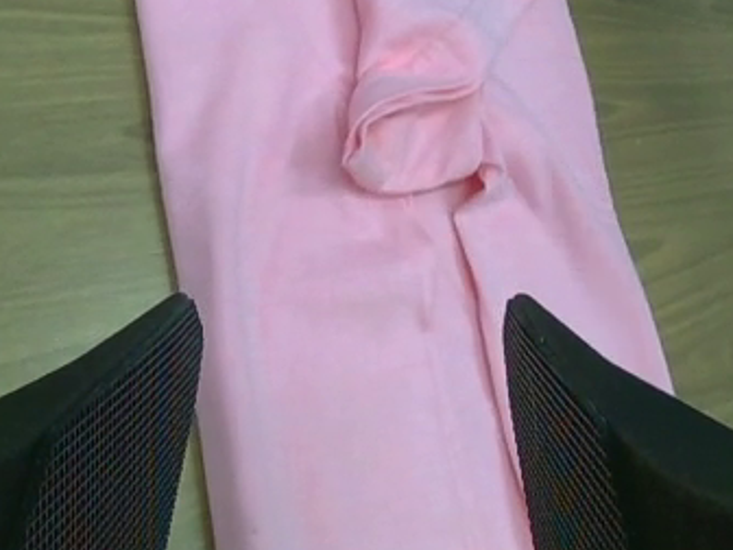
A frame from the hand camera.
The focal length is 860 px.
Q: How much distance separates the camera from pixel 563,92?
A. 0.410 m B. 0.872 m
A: A. 0.410 m
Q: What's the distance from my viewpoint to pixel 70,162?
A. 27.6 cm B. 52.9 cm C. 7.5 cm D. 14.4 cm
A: A. 27.6 cm
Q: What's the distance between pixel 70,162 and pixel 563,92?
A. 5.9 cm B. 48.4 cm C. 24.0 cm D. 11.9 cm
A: C. 24.0 cm
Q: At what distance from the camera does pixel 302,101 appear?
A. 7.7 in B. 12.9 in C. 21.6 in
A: B. 12.9 in
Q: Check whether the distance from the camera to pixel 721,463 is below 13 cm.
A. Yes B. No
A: A. Yes
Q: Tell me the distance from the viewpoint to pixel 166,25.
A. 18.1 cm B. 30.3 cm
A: B. 30.3 cm
